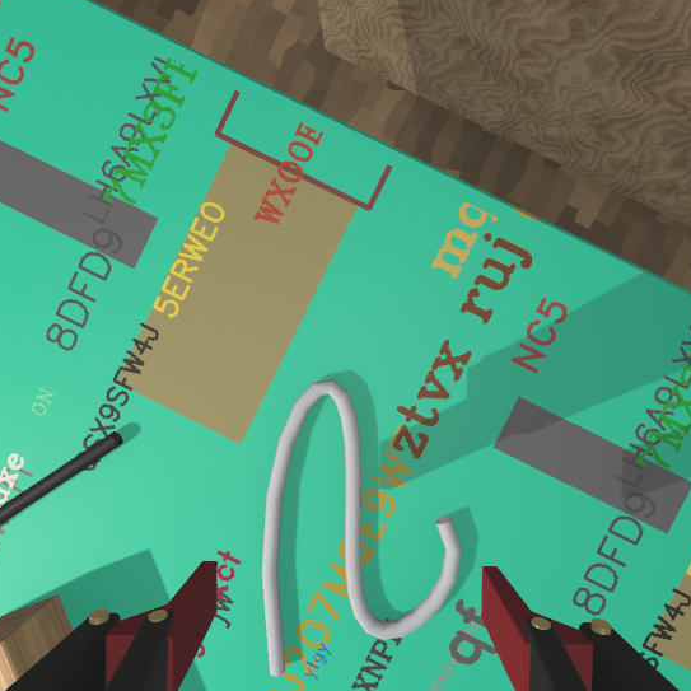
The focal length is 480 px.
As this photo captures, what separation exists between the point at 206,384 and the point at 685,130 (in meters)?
0.722

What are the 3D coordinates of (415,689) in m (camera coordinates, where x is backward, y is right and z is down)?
(-0.199, 0.029, 0.143)

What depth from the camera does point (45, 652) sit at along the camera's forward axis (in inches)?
7.30

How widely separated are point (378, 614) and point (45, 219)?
21.5cm

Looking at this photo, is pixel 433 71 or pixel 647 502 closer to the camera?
pixel 647 502

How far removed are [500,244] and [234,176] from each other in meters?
0.112

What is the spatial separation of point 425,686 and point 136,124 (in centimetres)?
26.1

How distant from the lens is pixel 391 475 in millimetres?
197

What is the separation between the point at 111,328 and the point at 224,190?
0.074 meters

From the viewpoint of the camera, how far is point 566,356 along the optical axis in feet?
0.635

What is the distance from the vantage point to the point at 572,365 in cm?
19.4

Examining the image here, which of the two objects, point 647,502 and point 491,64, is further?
point 491,64

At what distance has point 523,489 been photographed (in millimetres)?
195

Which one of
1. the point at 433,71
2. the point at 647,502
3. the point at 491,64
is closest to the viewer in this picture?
the point at 647,502

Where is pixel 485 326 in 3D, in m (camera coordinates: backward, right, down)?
(-0.194, 0.057, -0.008)

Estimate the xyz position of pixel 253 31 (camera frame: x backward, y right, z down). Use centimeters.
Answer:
(-85.8, -16.4, -56.3)

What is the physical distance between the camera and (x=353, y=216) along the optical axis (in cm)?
19.5

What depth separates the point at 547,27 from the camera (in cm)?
56.9

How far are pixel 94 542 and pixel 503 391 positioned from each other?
18.2cm

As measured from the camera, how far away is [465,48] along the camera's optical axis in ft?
2.216

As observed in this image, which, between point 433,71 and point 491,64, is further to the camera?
point 433,71

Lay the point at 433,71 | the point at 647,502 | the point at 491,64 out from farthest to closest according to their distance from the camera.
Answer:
the point at 433,71, the point at 491,64, the point at 647,502

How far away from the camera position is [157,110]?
197 mm
